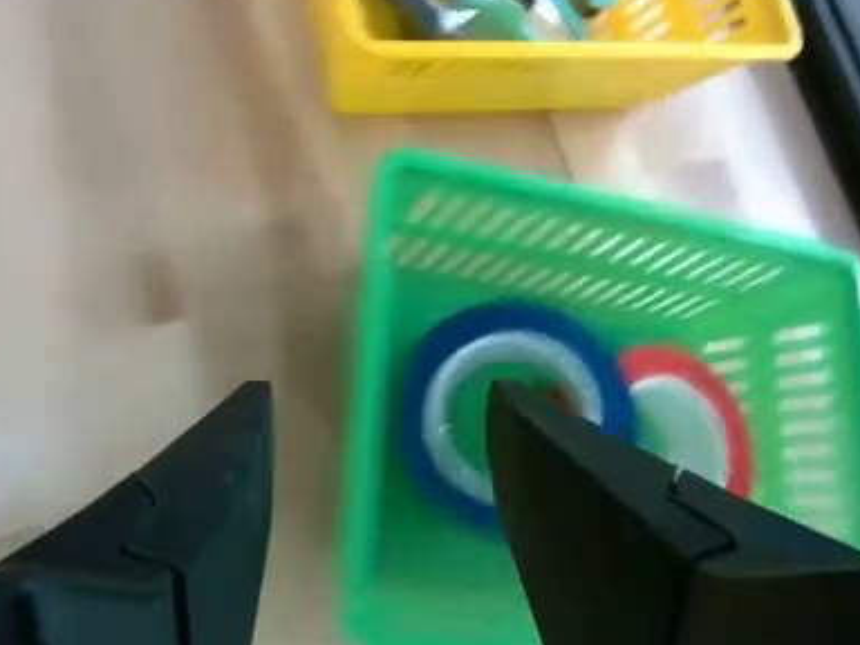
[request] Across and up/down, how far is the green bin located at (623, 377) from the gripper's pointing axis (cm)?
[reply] right 7.1 / down 3.5
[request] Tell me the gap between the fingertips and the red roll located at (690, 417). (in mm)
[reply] 132
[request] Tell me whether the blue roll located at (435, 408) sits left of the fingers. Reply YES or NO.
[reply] NO
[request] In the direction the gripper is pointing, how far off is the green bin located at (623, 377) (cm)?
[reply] 8.4
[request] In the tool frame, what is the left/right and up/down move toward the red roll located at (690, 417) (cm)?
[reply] right 9.1 / down 4.7
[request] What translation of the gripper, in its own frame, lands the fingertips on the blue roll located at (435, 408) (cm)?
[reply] right 1.7 / down 3.8 / forward 7.2
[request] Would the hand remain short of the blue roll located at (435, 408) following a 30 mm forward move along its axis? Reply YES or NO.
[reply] YES
